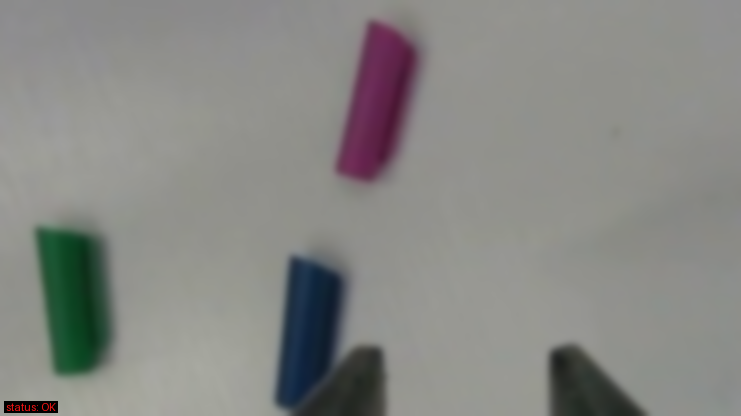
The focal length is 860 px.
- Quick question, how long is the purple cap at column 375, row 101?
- 4.1 cm.
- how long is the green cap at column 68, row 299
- 4.0 cm.
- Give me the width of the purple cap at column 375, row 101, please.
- 1.5 cm.
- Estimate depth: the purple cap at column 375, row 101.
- 22.8 cm.
